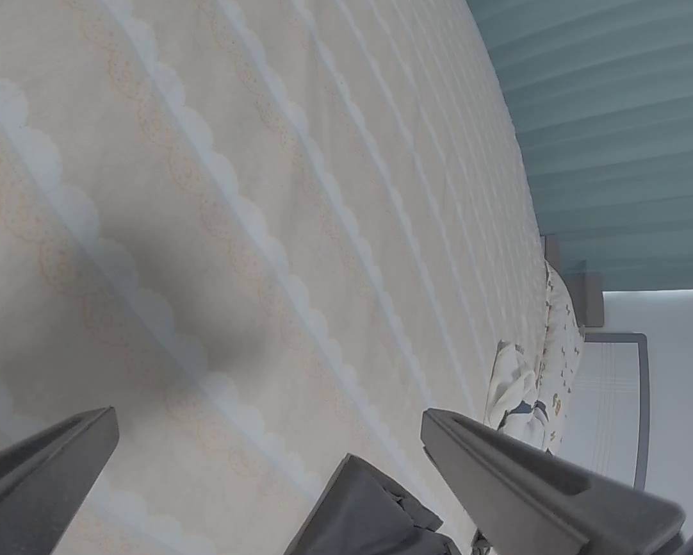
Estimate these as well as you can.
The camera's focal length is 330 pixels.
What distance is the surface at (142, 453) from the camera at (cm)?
13 centimeters

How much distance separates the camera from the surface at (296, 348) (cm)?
21 centimeters

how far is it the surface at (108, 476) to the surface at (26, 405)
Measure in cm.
5 centimeters

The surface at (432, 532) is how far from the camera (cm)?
35 centimeters

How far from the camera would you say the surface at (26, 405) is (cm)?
9 centimeters

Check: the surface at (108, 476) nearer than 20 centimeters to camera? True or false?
true

